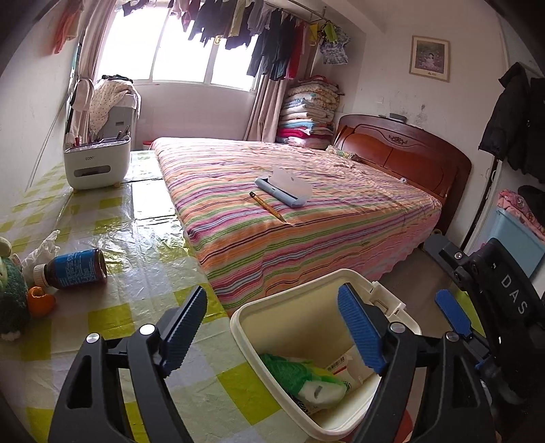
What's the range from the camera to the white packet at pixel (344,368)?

26.7 cm.

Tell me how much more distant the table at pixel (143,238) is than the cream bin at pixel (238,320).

9.8 cm.

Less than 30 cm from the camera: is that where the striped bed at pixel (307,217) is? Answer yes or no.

No.

